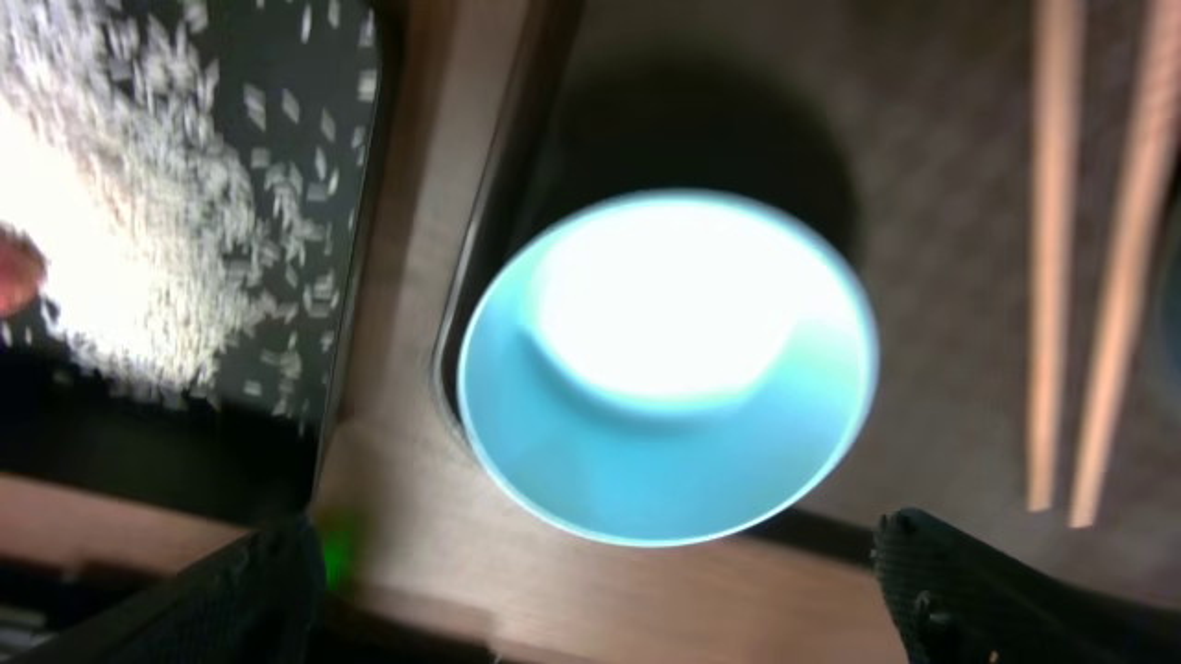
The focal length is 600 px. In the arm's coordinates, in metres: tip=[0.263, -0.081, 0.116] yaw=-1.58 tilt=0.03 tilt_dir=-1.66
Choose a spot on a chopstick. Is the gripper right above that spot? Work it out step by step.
Chopstick: pixel (1150, 144)
Going straight down, the gripper lands at: (581, 270)
Gap right in the image ~ 0.178 m
Gap up in the image ~ 0.046 m
Image right, in the arm's axes = (cos(yaw), sin(yaw)) = (cos(-1.58), sin(-1.58)) = (-0.009, -1.000)
Image up, in the arm's axes = (-sin(yaw), cos(yaw)) = (1.000, -0.009)
Move = gap right * image right + gap up * image up = 0.178 * (-0.009, -1.000) + 0.046 * (1.000, -0.009) = (0.044, -0.178) m
Goal = tip + move = (0.263, -0.081) + (0.044, -0.178) = (0.307, -0.259) m
Distance to move = sqrt(0.044**2 + (-0.178)**2) = 0.183 m
Lined up (within 0.02 m)? 0.183 >= 0.02, so no
